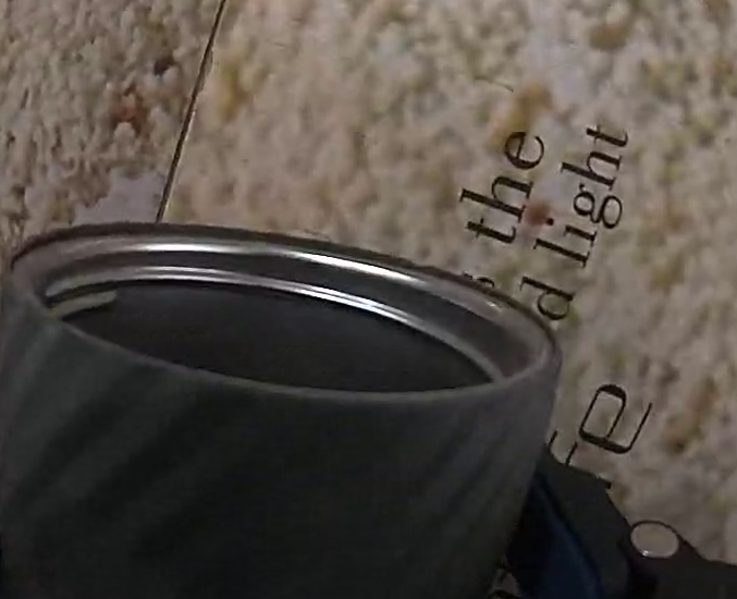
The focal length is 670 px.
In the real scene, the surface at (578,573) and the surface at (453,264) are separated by 5.2cm, point to point.
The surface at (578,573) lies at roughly 8.1cm from the camera.
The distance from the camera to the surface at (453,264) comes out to 10.7cm.
